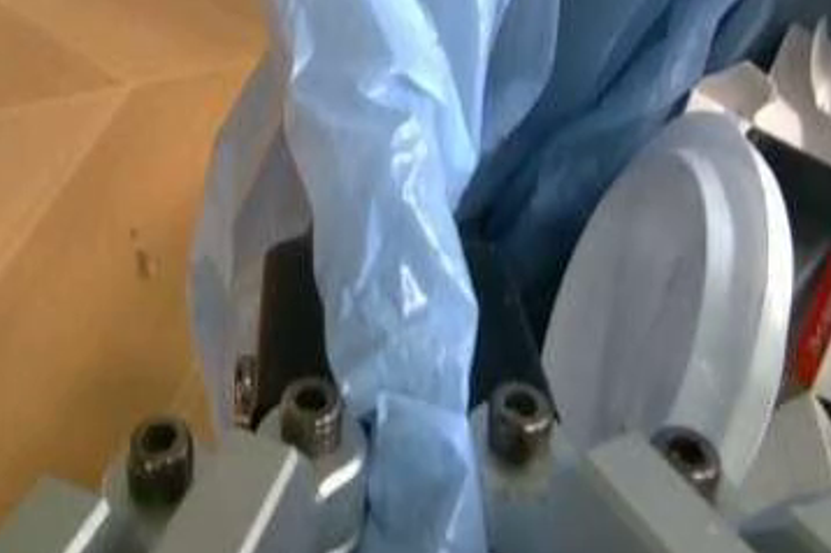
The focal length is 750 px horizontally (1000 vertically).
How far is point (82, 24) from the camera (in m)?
0.605
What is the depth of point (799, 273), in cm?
16.9
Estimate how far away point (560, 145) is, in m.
0.186
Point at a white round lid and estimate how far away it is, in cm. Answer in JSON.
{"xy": [669, 324], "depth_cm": 14.9}
